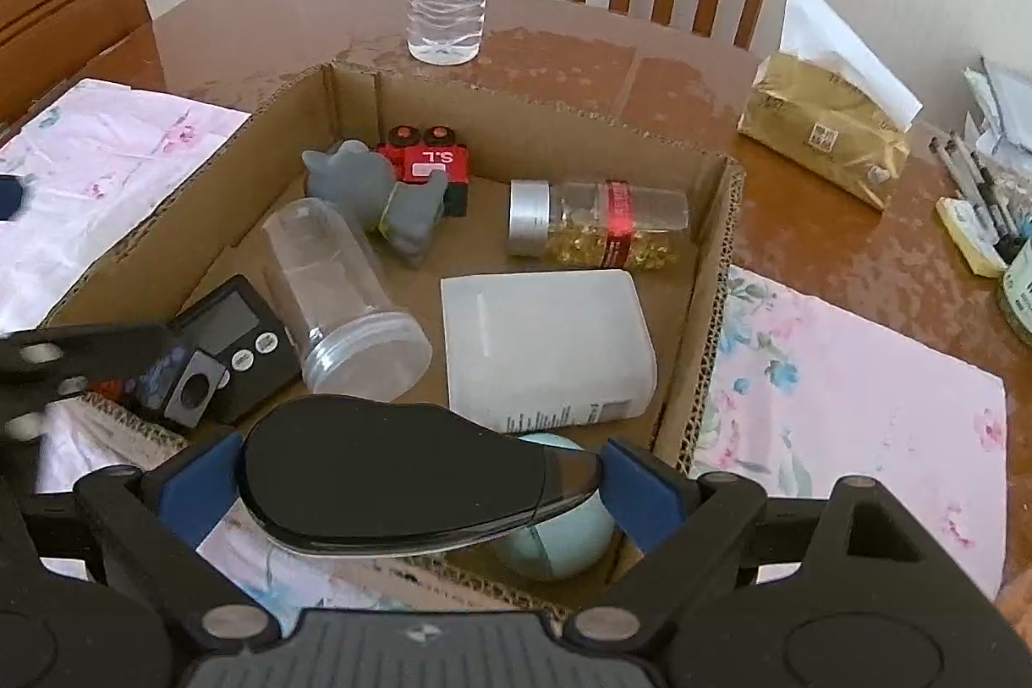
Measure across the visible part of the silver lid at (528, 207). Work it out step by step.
Actual size ≈ 3.7 cm
Edges: (527, 255), (530, 180)
Size in the image = √((530 − 527)² + (255 − 180)²) = 75 px
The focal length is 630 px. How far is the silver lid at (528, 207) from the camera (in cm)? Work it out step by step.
Distance = focal length × actual size ÷ size in the image = 630 × 3.7 ÷ 75 = 31.1 cm
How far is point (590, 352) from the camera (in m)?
0.237
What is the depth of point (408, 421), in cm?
13.7
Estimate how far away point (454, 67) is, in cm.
48.6
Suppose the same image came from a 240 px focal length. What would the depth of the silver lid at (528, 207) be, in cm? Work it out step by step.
Distance = focal length × actual size ÷ size in the image = 240 × 3.7 ÷ 75 = 11.8 cm
